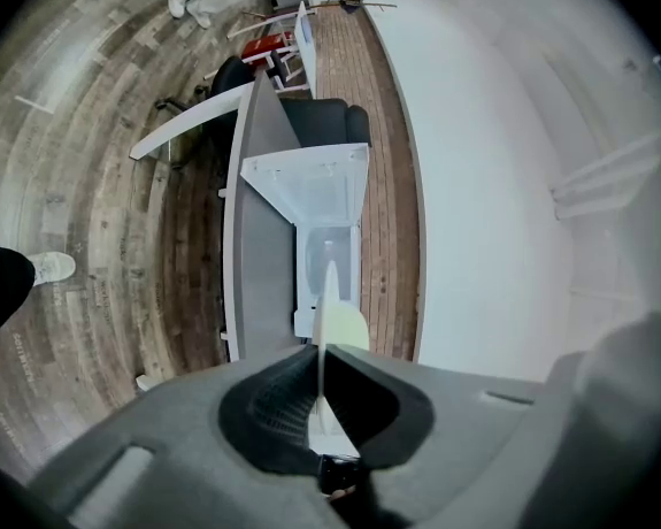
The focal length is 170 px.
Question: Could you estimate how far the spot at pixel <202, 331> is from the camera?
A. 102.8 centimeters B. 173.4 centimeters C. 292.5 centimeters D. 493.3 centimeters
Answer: A

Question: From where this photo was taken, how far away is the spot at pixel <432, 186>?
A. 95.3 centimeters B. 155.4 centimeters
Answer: A

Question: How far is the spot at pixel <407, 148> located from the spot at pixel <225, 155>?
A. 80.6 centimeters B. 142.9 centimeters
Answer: B

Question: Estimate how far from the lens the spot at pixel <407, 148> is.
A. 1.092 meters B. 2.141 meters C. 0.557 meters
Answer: A

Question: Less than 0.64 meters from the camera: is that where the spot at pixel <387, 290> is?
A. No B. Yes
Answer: A

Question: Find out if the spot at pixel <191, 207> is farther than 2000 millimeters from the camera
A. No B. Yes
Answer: A

